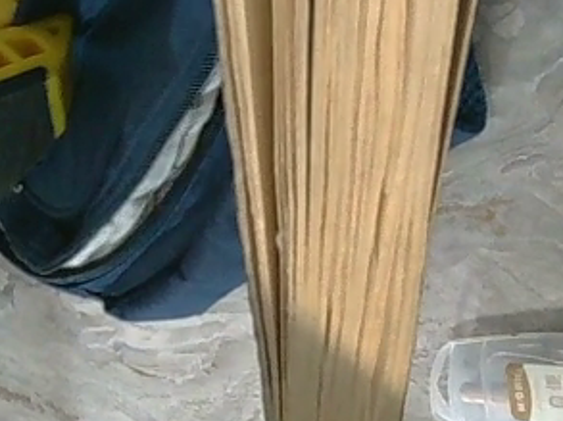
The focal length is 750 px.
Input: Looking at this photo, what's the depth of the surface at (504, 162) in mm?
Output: 271 millimetres.
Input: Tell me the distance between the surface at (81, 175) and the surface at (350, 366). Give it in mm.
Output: 238 millimetres.
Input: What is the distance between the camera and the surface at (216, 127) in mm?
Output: 250 millimetres.
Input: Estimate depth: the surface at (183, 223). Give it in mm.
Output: 284 millimetres.
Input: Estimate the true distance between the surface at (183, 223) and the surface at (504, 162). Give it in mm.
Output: 120 millimetres.
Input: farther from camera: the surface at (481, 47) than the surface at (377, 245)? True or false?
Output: True.
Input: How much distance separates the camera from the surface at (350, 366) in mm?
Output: 66 millimetres.
